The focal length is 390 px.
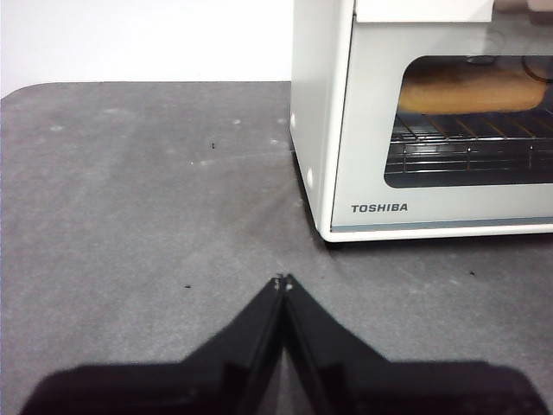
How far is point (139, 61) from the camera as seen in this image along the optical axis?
68.6 centimetres

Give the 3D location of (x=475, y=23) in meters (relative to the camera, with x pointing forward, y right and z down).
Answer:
(0.209, 0.102, -0.098)

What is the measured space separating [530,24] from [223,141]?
13.96 inches

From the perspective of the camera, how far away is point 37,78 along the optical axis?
2.255 ft

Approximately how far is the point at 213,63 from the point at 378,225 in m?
0.528

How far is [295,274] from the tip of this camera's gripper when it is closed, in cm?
17.6

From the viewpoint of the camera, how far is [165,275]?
297 millimetres

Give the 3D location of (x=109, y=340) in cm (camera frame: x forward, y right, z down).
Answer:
(24.9, -11.0, 8.4)

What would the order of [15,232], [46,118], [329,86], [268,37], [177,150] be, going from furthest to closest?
[268,37] > [46,118] > [177,150] > [15,232] > [329,86]

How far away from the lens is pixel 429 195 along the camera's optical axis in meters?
0.275

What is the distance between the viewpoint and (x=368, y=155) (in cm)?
25.1

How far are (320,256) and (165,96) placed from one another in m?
0.450

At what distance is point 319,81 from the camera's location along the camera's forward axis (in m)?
0.265

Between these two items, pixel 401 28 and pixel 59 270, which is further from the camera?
pixel 59 270

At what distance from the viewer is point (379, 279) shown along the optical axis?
294mm

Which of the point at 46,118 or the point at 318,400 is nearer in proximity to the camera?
the point at 318,400

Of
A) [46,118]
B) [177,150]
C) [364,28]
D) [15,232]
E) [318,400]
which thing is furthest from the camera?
[46,118]

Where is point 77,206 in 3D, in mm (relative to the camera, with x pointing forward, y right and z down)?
(371, -194, -2)

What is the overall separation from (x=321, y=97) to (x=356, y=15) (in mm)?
62

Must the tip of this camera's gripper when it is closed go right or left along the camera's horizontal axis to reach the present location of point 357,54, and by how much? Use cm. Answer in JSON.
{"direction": "right", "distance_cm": 3.9}

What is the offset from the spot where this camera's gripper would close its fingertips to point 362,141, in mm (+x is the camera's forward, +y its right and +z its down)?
(121, 48, -71)

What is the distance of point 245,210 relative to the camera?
14.49 inches

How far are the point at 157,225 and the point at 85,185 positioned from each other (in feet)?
0.374

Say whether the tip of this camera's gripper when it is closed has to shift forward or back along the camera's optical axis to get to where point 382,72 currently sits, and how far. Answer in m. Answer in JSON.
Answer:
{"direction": "forward", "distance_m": 0.097}

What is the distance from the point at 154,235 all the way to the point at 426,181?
22.2cm

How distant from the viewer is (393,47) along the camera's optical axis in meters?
0.213
